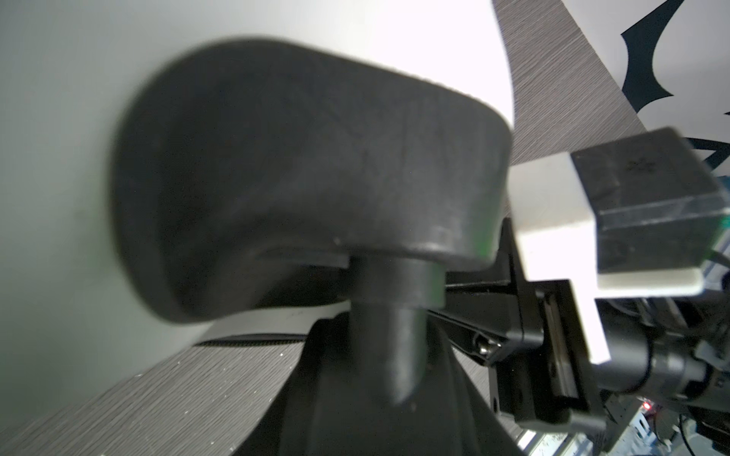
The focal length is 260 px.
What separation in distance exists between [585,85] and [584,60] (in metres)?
0.037

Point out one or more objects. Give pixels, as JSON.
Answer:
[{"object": "black corner guard", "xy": [316, 178]}]

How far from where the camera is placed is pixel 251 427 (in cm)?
22.9

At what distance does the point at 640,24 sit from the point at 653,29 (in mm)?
16

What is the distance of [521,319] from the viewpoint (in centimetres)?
12.5

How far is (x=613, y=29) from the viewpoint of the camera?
38.8cm

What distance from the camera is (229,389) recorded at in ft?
0.753

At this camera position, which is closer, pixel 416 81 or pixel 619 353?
pixel 416 81

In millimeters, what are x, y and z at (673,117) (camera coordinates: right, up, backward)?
(471, 148, -399)

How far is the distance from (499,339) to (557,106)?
0.347 metres

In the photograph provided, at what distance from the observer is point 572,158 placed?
0.086 m

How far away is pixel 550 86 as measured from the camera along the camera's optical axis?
0.347 m

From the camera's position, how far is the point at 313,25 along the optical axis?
1.79 inches

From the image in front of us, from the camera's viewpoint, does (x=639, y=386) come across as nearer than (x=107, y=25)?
No

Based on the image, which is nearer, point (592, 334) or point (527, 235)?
point (527, 235)

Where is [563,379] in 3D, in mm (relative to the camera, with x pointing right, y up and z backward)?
(84, -66, -113)

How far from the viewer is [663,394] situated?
0.421 feet

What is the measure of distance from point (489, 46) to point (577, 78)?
0.430 meters
